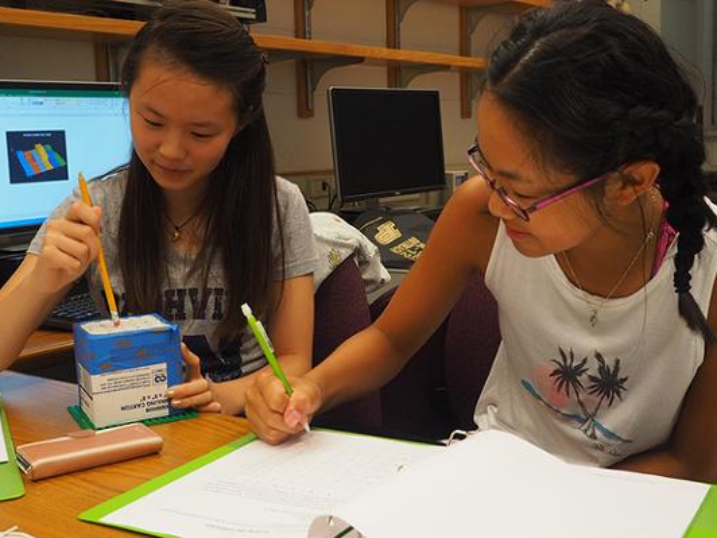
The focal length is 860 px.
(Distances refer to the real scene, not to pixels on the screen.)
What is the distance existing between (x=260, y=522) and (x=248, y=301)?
0.62 meters

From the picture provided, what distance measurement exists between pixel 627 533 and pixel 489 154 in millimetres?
433

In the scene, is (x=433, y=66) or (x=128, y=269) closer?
(x=128, y=269)

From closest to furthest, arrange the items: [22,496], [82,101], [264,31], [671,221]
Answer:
1. [22,496]
2. [671,221]
3. [82,101]
4. [264,31]

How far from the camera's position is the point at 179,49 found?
48.5 inches

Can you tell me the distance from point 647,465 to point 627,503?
1.10 feet

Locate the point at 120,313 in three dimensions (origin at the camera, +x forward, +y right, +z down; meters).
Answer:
(1.30, -0.36, 0.07)

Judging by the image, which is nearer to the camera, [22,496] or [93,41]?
[22,496]

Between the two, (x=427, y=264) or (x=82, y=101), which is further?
(x=82, y=101)

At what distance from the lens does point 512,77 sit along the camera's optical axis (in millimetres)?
921

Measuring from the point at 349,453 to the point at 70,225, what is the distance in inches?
17.2

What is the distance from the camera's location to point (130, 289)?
1.31 meters

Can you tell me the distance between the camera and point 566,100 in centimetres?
89

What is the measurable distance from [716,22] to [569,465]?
5821 mm

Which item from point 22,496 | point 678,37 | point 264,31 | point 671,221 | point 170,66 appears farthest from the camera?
point 678,37

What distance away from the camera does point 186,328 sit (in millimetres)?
1338

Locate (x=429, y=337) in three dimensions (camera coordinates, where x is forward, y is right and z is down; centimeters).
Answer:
(127, 10, 10)

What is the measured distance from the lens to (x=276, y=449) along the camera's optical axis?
35.5 inches

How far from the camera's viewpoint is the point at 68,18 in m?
1.83

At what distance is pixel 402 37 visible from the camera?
10.9 feet

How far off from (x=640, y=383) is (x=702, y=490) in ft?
1.07

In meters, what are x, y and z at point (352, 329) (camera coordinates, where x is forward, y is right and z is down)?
(1.42, -0.01, 0.10)

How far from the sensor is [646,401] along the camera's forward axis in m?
1.06
